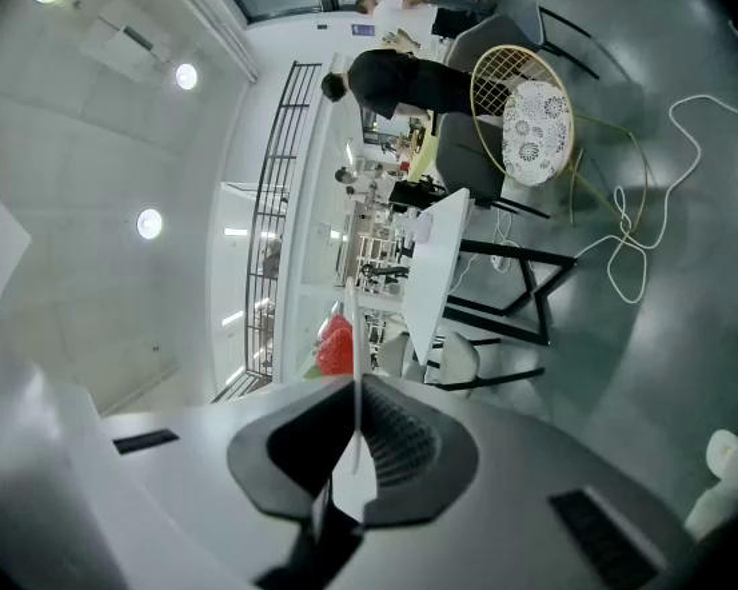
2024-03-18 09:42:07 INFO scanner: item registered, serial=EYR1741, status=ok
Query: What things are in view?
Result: Gripper, tables, chairs, people, railing, cable, ceiling lights
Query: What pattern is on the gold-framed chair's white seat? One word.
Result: Floral
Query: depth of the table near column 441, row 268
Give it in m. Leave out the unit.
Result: 0.79
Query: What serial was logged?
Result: The logged serial was EYR1741.
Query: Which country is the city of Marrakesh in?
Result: Marrakesh is in Morocco.
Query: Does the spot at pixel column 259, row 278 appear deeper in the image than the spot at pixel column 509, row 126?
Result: Yes
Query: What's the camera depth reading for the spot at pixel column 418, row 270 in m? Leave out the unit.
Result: 1.15
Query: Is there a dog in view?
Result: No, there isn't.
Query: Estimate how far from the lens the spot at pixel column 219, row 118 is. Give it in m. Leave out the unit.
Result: 2.96
